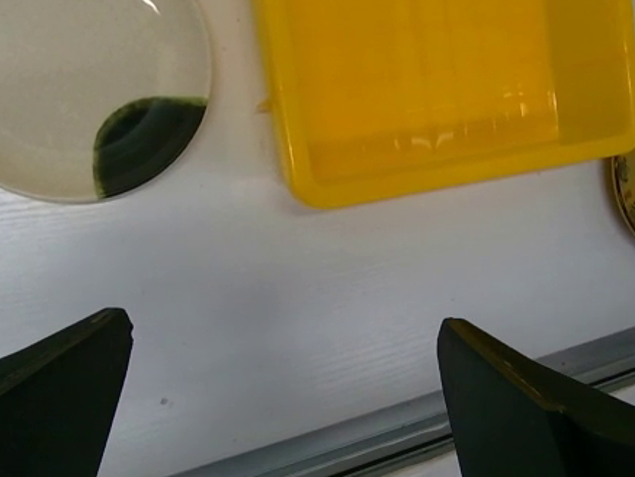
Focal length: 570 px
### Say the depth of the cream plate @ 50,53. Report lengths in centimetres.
30cm

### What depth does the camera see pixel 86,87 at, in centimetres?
31cm

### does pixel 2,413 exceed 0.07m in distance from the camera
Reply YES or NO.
YES

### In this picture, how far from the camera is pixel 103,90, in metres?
0.31m

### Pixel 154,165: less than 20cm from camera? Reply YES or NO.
NO

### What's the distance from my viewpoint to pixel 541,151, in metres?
0.35m

